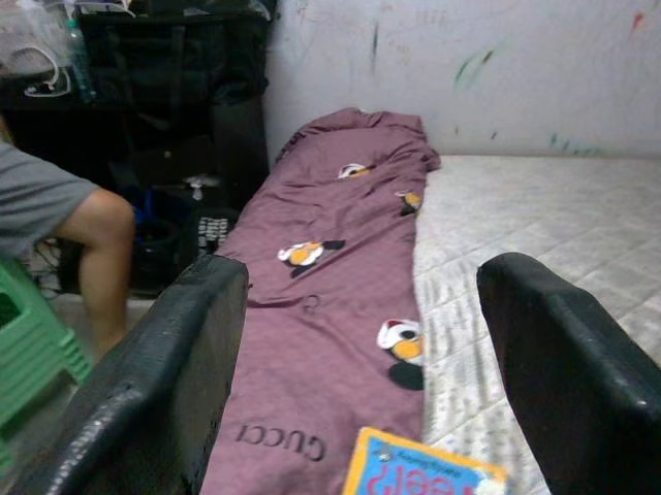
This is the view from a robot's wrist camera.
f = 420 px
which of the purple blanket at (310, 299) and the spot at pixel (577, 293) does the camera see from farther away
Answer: the purple blanket at (310, 299)
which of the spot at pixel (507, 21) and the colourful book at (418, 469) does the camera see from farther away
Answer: the spot at pixel (507, 21)
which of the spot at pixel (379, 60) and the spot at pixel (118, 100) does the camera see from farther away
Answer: the spot at pixel (379, 60)
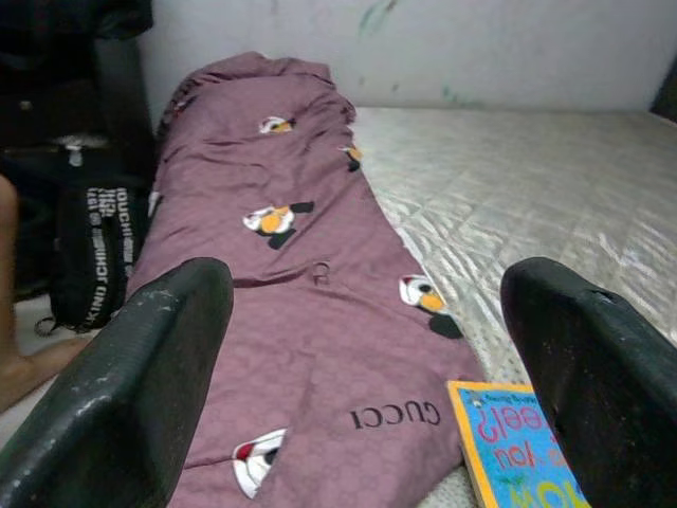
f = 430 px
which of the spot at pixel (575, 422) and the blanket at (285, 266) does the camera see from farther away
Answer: the blanket at (285, 266)
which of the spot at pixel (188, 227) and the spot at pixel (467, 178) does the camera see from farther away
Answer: the spot at pixel (467, 178)
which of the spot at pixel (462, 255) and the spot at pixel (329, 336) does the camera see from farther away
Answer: the spot at pixel (462, 255)
